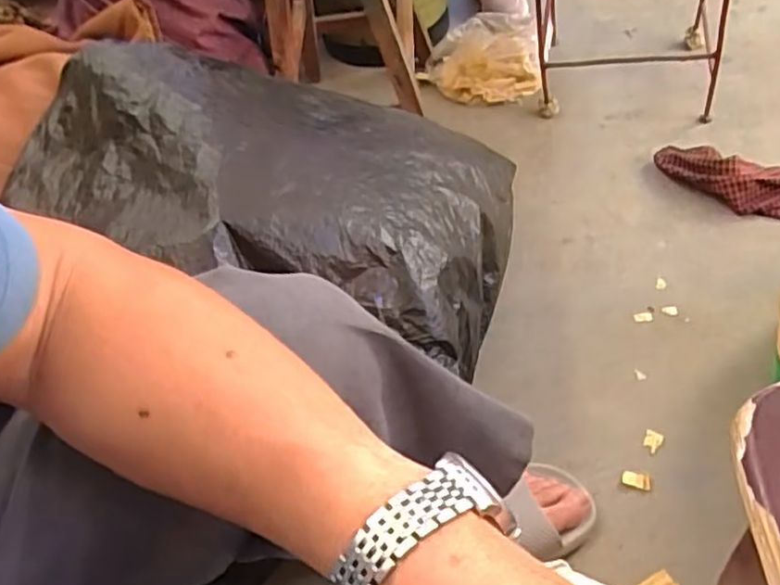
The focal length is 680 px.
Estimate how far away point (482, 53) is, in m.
1.266
